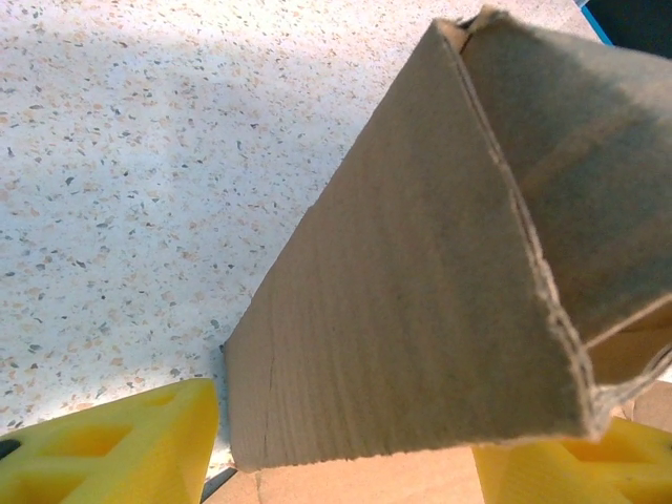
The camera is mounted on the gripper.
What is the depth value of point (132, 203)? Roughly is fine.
About 19 cm.
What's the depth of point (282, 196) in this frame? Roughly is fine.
About 23 cm.
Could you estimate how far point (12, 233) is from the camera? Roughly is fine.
About 16 cm.
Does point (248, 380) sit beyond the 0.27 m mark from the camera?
No.
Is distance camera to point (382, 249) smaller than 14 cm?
Yes.
